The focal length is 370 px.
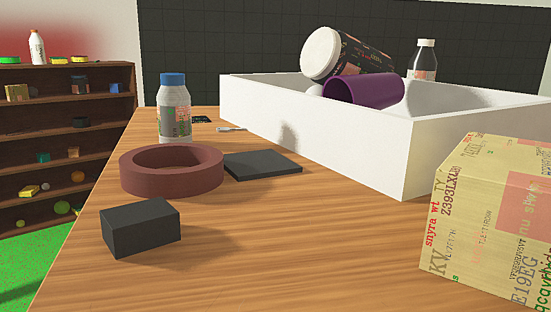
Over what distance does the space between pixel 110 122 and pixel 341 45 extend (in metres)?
1.930

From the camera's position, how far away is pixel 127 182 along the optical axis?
0.336 meters

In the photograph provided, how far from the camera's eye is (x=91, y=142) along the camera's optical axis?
7.246ft

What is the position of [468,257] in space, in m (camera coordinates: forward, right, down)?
(0.223, 0.114, 0.060)

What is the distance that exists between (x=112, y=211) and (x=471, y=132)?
0.287 meters

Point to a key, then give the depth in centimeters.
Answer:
(228, 129), 56.7 centimeters

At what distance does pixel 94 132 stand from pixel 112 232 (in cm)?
220.9

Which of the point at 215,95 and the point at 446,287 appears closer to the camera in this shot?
the point at 446,287

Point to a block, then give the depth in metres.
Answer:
[139,226], 0.243 metres

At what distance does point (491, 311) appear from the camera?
0.207 meters

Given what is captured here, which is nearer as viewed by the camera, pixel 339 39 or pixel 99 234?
pixel 99 234

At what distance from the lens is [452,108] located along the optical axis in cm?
59.9

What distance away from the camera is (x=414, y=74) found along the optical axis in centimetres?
73.1

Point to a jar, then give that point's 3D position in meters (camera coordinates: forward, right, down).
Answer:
(340,56), at (0.528, 0.090, -0.139)

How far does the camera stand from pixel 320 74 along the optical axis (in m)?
0.536

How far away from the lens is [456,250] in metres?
0.226

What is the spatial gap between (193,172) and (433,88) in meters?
0.460

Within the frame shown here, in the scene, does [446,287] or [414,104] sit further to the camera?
[414,104]

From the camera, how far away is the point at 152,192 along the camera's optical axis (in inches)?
12.90

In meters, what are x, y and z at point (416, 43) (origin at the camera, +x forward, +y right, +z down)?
(1.140, 0.426, -0.341)
